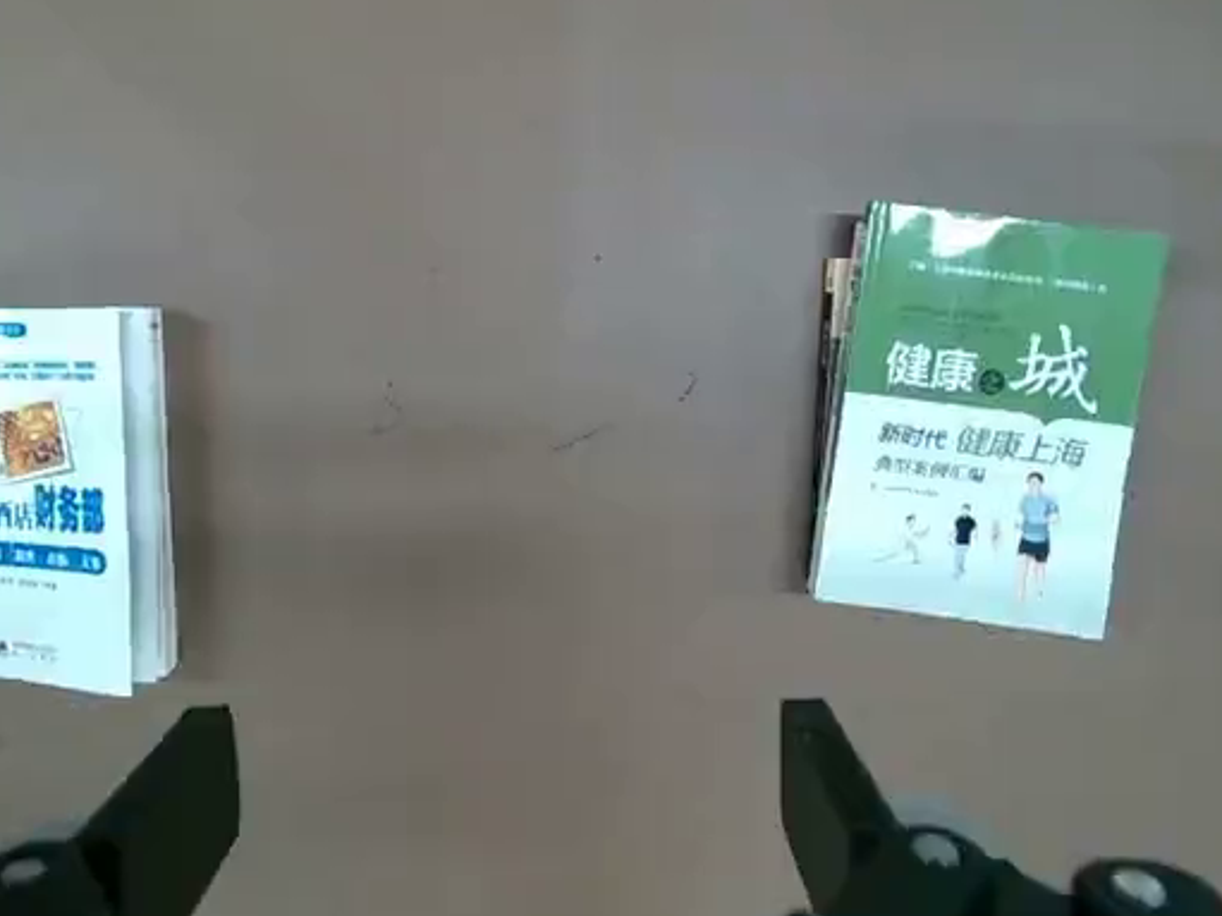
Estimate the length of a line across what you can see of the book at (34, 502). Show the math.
True span: about 23.3 cm
Edges: (26, 310), (43, 682)
Apparent span = sqrt((43 - 26)^2 + (682 - 310)^2) = 372 px
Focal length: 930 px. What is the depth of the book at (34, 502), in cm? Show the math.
Distance from the camera = focal length * true span / apparent span = 930 * 23.3 / 372 = 58.2 cm
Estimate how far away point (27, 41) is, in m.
0.589
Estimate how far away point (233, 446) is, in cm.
60.2
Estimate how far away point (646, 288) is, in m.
0.585
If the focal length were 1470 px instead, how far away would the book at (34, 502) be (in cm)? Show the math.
Distance from the camera = focal length * true span / apparent span = 1470 * 23.3 / 372 = 92.1 cm
